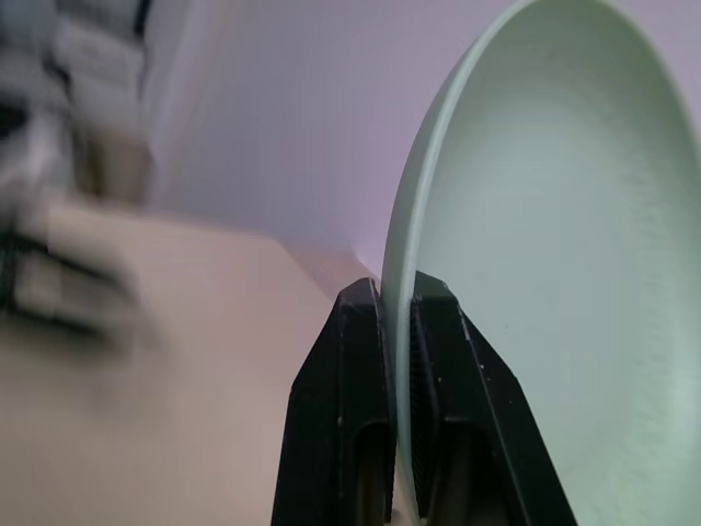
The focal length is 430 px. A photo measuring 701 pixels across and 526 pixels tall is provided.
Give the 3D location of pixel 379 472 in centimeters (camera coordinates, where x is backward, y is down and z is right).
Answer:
(-6.3, 3.1, 0.5)

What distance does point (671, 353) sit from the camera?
0.577ft

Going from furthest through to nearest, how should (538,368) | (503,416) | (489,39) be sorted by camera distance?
(538,368)
(489,39)
(503,416)

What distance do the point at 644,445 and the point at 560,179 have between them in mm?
107

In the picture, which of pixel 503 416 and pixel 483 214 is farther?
pixel 483 214

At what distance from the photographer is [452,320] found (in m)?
0.070

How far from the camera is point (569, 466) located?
0.474 ft

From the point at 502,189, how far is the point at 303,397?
0.091 meters

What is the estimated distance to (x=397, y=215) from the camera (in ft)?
0.274

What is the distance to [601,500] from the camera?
0.146 metres

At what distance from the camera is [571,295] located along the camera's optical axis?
14.8 cm

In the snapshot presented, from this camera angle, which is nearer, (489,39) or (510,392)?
(510,392)

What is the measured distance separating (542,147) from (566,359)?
0.237 feet

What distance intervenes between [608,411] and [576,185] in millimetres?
85

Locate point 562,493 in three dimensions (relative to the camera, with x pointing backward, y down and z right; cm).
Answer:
(-5.5, 3.0, 2.8)

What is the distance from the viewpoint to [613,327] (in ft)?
0.542

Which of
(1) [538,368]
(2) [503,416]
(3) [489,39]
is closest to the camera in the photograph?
(2) [503,416]

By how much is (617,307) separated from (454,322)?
13.1cm

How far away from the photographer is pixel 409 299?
0.074 metres

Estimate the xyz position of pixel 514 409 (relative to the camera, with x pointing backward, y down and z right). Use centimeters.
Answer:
(-6.2, 2.1, 2.5)

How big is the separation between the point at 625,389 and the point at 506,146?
11.2cm

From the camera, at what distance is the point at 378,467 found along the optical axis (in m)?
0.063

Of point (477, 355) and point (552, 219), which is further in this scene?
point (552, 219)
